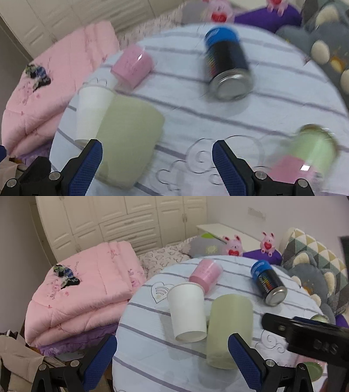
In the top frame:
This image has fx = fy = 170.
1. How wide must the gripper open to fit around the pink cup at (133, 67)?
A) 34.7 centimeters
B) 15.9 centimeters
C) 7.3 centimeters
C) 7.3 centimeters
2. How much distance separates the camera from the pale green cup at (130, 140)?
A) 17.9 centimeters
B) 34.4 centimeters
A) 17.9 centimeters
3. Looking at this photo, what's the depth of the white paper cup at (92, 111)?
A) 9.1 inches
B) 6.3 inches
A) 9.1 inches
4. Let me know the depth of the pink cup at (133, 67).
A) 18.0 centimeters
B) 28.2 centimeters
B) 28.2 centimeters
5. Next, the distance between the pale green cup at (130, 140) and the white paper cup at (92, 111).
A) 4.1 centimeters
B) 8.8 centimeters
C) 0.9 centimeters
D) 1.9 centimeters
B) 8.8 centimeters
